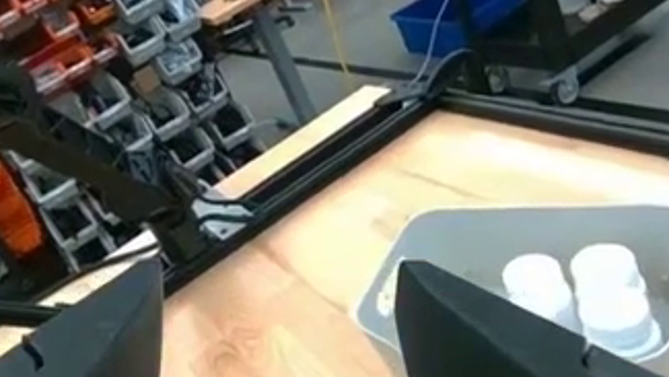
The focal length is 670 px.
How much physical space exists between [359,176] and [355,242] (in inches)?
5.38

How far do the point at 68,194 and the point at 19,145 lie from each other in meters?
1.898

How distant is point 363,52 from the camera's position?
365.3 centimetres

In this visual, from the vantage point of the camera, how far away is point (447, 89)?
0.894 meters

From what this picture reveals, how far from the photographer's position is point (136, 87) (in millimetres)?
2354

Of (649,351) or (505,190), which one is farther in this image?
(505,190)

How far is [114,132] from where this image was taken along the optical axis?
2328 mm

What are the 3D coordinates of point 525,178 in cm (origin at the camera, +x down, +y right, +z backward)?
(-1.1, 18.5, -70.8)

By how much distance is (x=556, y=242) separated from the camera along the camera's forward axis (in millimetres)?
525

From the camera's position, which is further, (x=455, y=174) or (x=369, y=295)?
(x=455, y=174)

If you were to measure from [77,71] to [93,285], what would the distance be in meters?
1.563

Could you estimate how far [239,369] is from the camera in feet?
2.023

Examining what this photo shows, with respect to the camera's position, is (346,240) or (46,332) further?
(346,240)

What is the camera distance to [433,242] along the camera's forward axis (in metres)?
0.571

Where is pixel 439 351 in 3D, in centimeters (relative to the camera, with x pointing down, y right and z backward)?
(2.2, 1.3, -9.3)

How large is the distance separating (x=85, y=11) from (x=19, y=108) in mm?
1883

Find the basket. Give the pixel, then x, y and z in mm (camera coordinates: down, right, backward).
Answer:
(458, 248), at (48, 96, -570)

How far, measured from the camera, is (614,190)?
2.118ft
